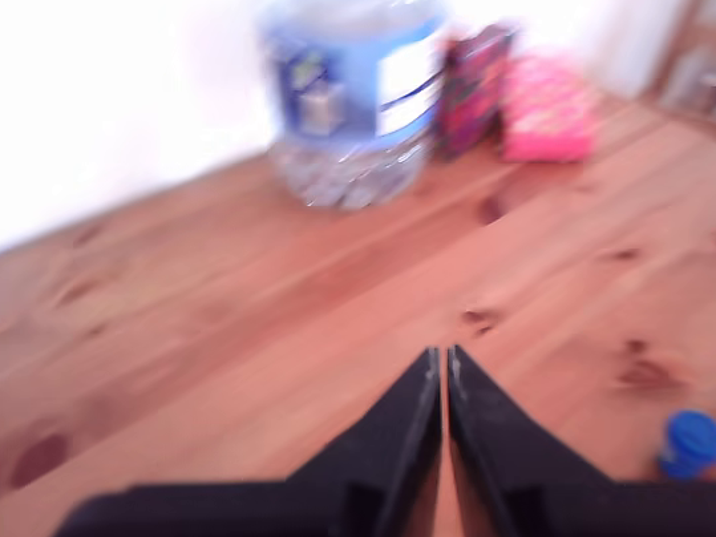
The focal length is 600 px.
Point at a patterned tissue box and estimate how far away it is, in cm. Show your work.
Pixel: (473, 88)
Edges: (453, 157), (485, 27)
Span in the image = √((485 - 453)² + (157 - 27)²) = 134 px
True span ≈ 13.5 cm
Distance from the camera = focal length · true span / span in the image = 600 · 13.5 / 134 = 60.4 cm
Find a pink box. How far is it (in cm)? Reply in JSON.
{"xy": [549, 110], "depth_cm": 66.5}
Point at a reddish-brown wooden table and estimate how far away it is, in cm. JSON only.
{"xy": [254, 334], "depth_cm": 46.8}
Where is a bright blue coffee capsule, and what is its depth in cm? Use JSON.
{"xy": [691, 443], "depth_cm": 36.8}
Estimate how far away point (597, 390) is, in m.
0.442
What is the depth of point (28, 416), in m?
0.408
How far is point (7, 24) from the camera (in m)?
0.430
